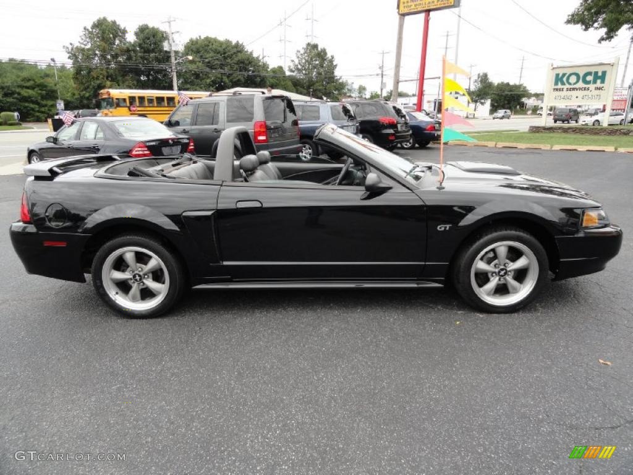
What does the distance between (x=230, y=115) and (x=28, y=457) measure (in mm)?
8532

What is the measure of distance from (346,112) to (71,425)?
37.9 feet

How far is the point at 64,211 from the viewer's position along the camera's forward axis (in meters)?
3.28

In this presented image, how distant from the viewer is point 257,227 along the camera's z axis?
3.22 m

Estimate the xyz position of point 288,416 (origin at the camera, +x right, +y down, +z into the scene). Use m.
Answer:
(-0.15, 0.96, 2.27)

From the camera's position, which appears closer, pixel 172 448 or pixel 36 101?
pixel 172 448

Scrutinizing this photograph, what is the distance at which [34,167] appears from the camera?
3391 mm

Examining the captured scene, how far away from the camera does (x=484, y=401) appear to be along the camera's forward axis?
2354mm

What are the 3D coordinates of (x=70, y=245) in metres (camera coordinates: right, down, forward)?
(-1.91, 0.06, 3.29)

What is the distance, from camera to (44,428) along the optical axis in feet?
7.24

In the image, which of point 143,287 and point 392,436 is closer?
point 392,436

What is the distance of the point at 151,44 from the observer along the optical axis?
197 feet

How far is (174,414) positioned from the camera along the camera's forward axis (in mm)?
2301

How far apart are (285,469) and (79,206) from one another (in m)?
2.51

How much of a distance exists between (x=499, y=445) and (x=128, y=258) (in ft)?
9.14

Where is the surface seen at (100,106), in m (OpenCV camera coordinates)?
(-16.72, -10.12, 32.72)

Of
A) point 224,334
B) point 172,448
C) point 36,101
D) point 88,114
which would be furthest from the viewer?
point 36,101

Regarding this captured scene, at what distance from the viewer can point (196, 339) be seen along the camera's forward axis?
307 centimetres

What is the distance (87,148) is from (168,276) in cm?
742

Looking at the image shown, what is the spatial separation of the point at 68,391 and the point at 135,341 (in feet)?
1.95

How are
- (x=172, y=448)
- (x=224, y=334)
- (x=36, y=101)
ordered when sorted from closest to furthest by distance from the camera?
(x=172, y=448) → (x=224, y=334) → (x=36, y=101)

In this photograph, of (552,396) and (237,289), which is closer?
(552,396)

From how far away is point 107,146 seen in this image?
29.3 ft
